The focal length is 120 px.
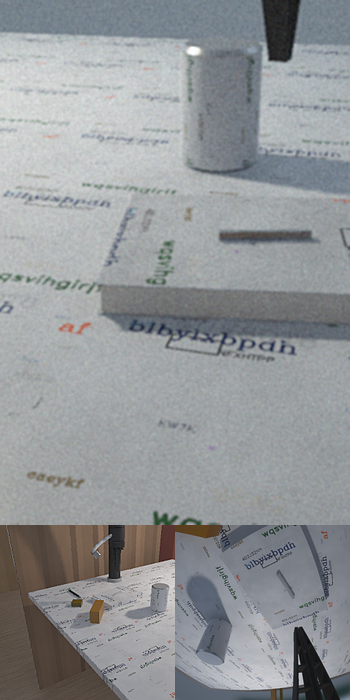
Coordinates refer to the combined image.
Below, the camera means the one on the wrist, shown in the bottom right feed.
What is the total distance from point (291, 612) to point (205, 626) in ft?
0.848

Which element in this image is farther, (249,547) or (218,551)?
(218,551)

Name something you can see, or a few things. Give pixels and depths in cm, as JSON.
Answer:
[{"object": "can", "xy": [215, 642], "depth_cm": 25.2}, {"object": "book", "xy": [271, 560], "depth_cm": 19.5}]

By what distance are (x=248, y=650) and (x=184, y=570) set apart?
0.328 metres

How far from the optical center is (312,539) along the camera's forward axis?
0.595ft

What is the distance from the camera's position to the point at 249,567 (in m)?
0.204

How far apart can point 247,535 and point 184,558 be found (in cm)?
14.9

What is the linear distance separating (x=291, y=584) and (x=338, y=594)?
137mm

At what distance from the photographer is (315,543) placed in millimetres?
186

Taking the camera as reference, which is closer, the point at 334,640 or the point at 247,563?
the point at 247,563

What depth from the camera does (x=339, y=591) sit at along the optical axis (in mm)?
248

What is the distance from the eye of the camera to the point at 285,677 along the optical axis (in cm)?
59.3

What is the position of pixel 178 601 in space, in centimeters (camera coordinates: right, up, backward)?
(-23.9, 3.1, -28.1)

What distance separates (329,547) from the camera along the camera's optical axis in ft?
0.612

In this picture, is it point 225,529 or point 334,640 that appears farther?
point 334,640

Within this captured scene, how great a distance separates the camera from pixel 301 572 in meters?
0.206

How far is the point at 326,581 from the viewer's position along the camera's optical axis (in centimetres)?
23.5

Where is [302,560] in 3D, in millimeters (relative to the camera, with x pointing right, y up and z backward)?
(70, 93, -191)
